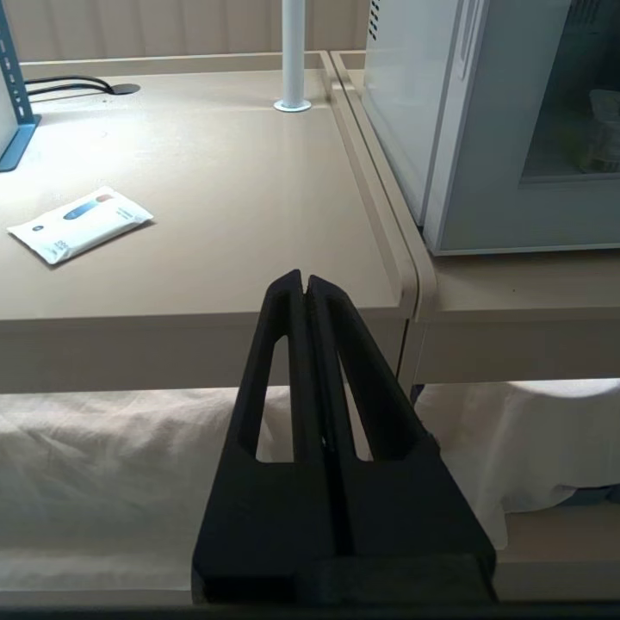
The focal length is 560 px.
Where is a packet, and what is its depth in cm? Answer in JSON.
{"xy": [66, 231], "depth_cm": 58.5}
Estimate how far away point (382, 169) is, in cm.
62.7
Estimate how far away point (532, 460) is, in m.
0.79
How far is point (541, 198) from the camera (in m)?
0.48
